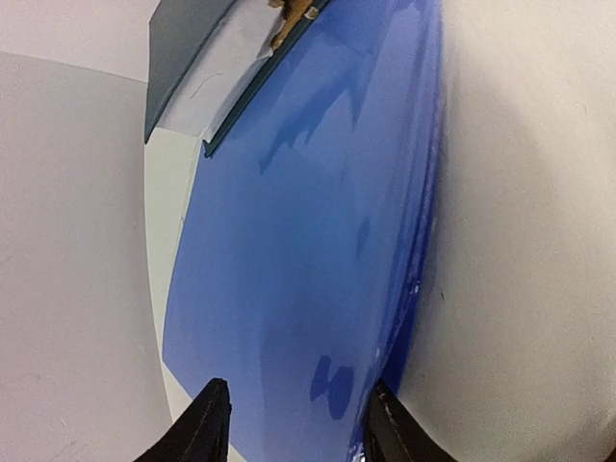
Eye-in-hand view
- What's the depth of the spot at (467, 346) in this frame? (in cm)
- Its depth is about 8.2 cm.
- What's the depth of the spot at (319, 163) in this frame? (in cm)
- Its depth is about 12.4 cm.
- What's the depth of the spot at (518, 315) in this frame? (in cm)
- Its depth is about 7.2 cm.
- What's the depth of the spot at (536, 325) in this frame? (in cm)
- Its depth is about 6.8 cm.
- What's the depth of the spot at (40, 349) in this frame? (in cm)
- Its depth is about 20.3 cm.
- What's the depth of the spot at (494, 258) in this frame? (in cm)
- Its depth is about 7.9 cm.
